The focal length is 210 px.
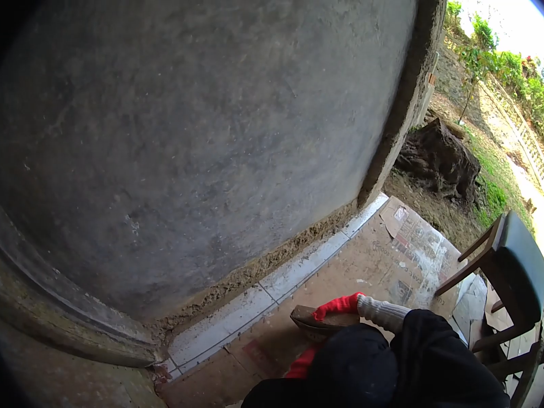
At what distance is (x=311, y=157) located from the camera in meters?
0.475

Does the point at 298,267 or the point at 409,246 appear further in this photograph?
the point at 409,246

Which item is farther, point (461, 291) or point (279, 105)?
point (461, 291)

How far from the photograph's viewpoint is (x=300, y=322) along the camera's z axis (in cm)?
46.4

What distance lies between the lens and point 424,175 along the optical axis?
114.6 centimetres

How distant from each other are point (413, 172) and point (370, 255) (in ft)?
2.767

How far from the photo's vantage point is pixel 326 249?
0.765m

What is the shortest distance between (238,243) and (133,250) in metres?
0.267

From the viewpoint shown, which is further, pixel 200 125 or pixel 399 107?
pixel 399 107

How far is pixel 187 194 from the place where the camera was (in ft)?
1.053

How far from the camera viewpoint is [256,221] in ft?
1.643

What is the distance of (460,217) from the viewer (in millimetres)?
1032

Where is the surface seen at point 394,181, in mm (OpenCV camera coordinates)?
(782, -150, 1168)

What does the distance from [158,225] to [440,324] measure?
1.729ft

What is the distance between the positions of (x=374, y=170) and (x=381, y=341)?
2.284 feet

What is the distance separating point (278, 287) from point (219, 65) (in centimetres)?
63.5

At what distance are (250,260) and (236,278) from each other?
0.070m

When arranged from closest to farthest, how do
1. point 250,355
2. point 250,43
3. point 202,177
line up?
1. point 250,43
2. point 202,177
3. point 250,355

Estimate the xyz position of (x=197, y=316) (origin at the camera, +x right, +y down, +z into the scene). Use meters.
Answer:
(-0.238, 0.345, 0.553)

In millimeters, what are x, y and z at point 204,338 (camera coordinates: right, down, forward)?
(-215, 406, 515)

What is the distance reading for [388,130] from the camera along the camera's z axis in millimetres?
643

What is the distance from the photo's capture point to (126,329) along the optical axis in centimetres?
33.7

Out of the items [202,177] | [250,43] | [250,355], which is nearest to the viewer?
[250,43]
